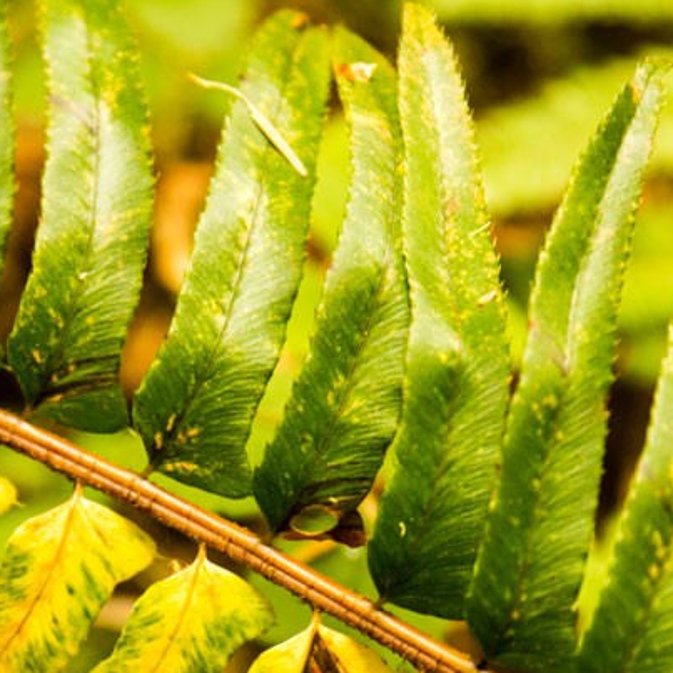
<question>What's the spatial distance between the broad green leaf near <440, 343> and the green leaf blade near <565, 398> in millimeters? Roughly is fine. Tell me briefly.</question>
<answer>Around 12 mm.</answer>
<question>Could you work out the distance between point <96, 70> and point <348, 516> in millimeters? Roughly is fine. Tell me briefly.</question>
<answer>Just about 47 mm.</answer>
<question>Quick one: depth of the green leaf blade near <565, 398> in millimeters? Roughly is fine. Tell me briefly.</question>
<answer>Approximately 117 mm.</answer>
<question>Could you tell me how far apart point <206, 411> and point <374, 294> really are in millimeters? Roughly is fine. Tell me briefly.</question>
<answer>Approximately 18 mm.</answer>
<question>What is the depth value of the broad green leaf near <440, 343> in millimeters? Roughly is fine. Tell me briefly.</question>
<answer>119 mm from the camera.</answer>
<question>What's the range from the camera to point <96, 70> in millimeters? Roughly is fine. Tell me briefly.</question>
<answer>126 mm, roughly.</answer>
